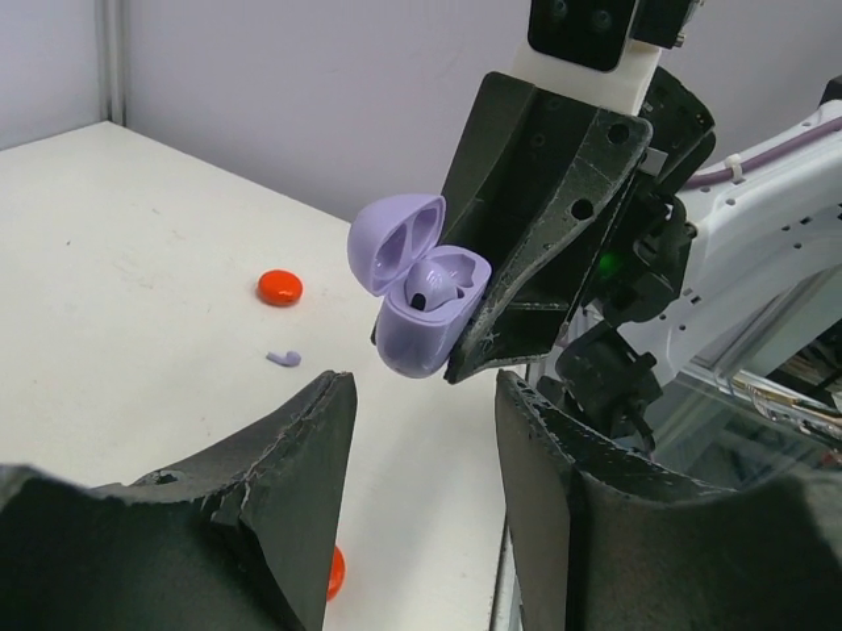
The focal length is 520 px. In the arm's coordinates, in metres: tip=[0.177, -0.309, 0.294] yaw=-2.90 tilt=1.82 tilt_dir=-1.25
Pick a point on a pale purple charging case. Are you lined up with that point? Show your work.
Pale purple charging case: at (396, 233)
Going straight down, the gripper lands at: (421, 383)
Offset right in the picture: about -0.018 m
Offset up in the picture: about 0.019 m
Picture right, in the arm's axes = (cos(yaw), sin(yaw)) = (cos(-2.90), sin(-2.90)) = (-0.971, -0.239)
Picture up, in the arm's axes = (-sin(yaw), cos(yaw)) = (0.239, -0.971)
Move = offset right * picture right + offset up * picture up = -0.018 * (-0.971, -0.239) + 0.019 * (0.239, -0.971) = (0.022, -0.014) m
New position = tip + move = (0.177, -0.309) + (0.022, -0.014) = (0.199, -0.323) m
Length of the move = sqrt(0.022^2 + (-0.014)^2) = 0.026 m
Lined up (within 0.02 m)? 0.026 >= 0.02, so no
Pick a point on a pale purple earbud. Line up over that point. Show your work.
Pale purple earbud: at (430, 288)
Going straight down, the gripper lands at: (421, 383)
Offset right in the picture: about -0.006 m
Offset up in the picture: about 0.005 m
Picture right, in the arm's axes = (cos(yaw), sin(yaw)) = (cos(-2.90), sin(-2.90)) = (-0.971, -0.239)
Picture up, in the arm's axes = (-sin(yaw), cos(yaw)) = (0.239, -0.971)
Move = offset right * picture right + offset up * picture up = -0.006 * (-0.971, -0.239) + 0.005 * (0.239, -0.971) = (0.007, -0.003) m
New position = tip + move = (0.177, -0.309) + (0.007, -0.003) = (0.184, -0.312) m
Length of the move = sqrt(0.007^2 + (-0.003)^2) = 0.008 m
Lined up already (within 0.02 m)? 0.008 < 0.02, so yes
